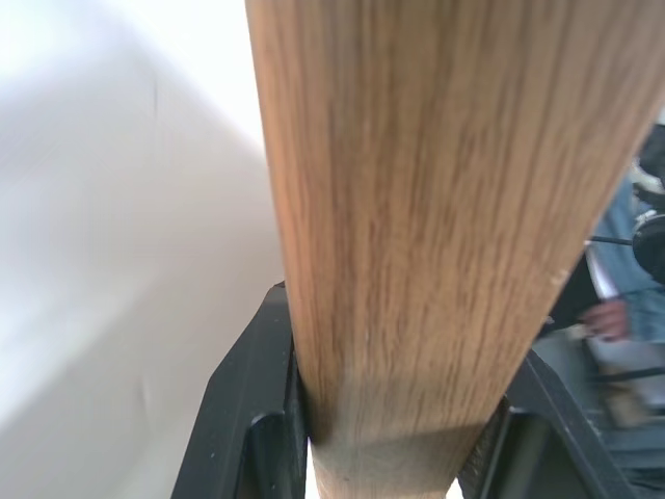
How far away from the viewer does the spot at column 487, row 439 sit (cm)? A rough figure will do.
approx. 6 centimetres
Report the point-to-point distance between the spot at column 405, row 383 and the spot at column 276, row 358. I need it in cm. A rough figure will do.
approx. 2 centimetres
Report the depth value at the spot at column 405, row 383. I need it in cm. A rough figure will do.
approx. 6 centimetres
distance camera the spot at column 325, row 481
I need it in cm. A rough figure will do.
approx. 8 centimetres
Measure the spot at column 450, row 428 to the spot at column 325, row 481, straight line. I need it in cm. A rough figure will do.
approx. 3 centimetres
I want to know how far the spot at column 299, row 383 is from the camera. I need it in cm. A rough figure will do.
approx. 7 centimetres
